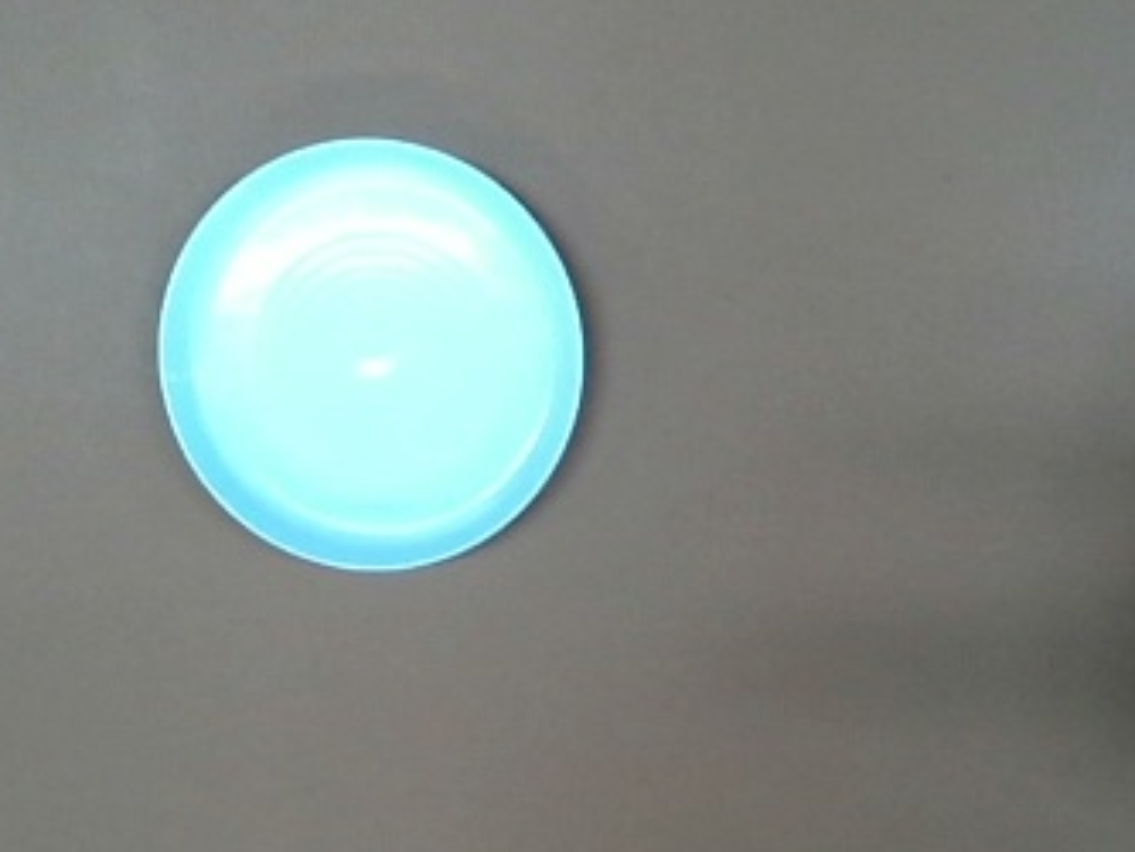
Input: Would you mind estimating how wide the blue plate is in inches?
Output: It measures about 7 inches.
